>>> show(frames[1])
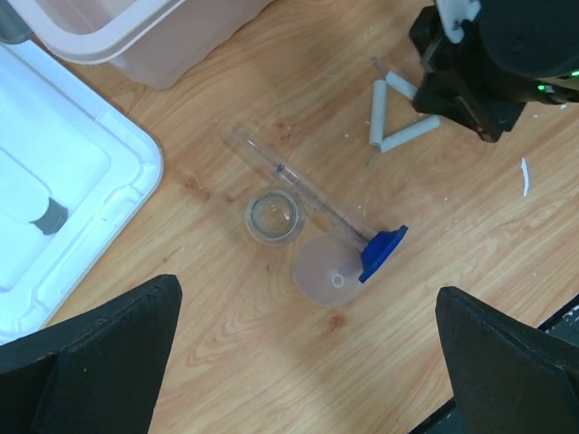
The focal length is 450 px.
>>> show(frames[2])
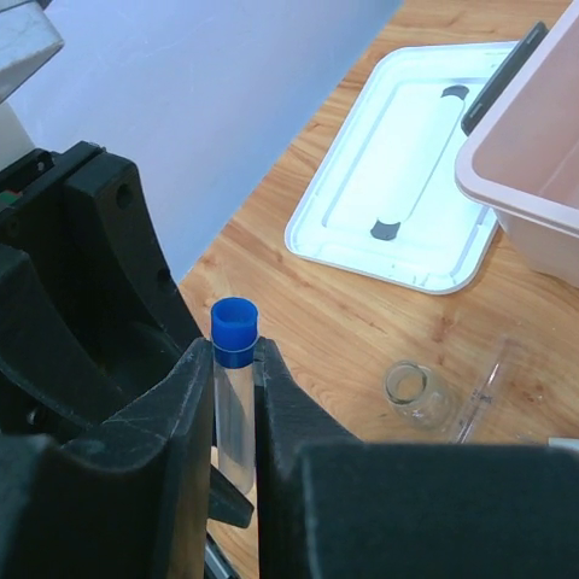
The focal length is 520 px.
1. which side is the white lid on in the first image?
left
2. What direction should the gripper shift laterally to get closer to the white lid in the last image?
right
